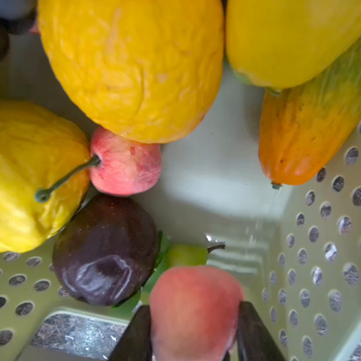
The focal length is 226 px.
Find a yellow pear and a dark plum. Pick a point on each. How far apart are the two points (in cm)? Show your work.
Yellow pear: at (6, 189), depth ≈ 9.2 cm
Dark plum: at (105, 248), depth ≈ 11.3 cm
Offset across the image ≈ 4.3 cm
Depth offset = 11.3 − 9.2 = 2.1 cm
Total distance = √(offset across the image² + depth offset²) = √(4.3² + 2.1²) = 4.8 cm
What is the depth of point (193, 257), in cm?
15.9
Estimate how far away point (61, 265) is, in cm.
11.3
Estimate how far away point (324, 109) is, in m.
0.100
